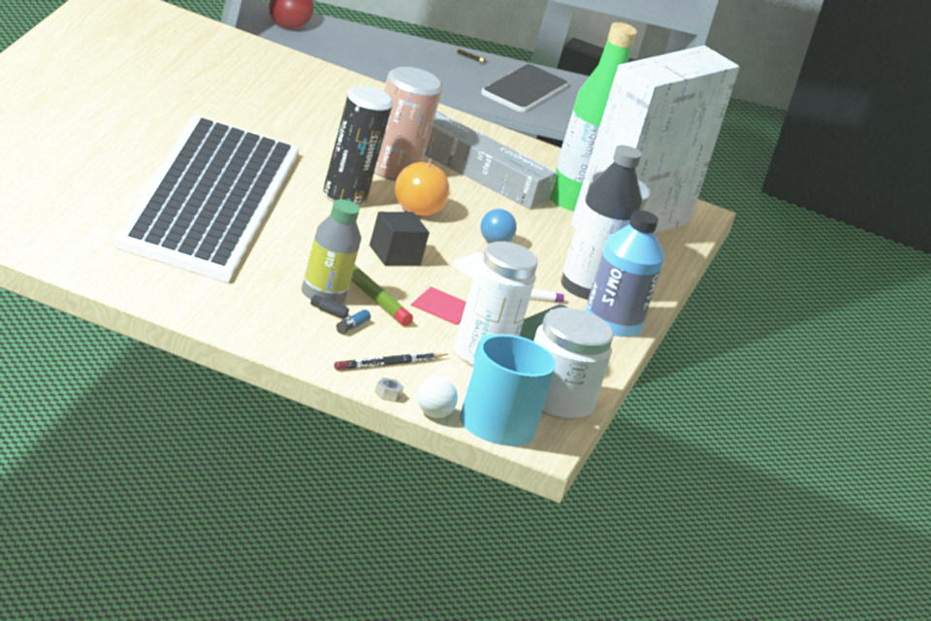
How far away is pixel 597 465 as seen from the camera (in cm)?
508.2

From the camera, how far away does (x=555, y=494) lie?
3.645 m

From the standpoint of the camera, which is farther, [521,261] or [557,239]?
[557,239]

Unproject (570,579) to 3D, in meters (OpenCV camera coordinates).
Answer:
(0.143, 0.366, 4.788)

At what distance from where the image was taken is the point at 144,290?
3.761 m

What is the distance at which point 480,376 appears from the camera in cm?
364.6

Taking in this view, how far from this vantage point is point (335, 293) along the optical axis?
3.831m

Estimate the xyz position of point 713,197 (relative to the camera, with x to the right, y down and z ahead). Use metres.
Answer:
(0.421, -0.192, 5.988)

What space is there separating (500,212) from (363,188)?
0.160m

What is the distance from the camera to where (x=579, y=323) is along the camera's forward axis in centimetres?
373.5

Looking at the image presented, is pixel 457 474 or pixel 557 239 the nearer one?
pixel 557 239

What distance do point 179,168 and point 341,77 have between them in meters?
0.428

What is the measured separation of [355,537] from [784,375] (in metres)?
0.995

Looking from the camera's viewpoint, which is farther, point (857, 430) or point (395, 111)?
point (857, 430)

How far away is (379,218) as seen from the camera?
3960 mm

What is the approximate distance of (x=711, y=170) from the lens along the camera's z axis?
6.084 m

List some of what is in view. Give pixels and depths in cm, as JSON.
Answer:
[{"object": "jar", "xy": [497, 296], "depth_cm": 375.0}, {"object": "pencil", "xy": [387, 360], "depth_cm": 374.5}]

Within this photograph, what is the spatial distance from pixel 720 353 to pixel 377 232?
1.609 meters
